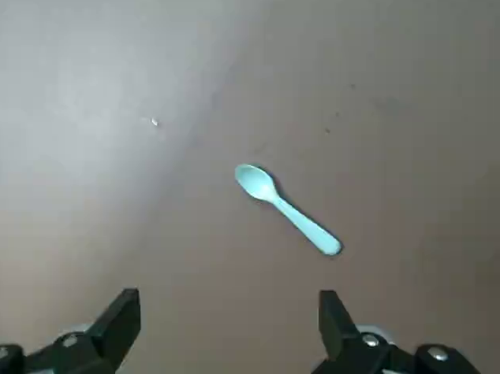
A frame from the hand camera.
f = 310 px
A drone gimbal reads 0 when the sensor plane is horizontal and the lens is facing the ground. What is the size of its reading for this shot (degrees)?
15
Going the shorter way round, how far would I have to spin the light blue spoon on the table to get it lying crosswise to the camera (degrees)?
42
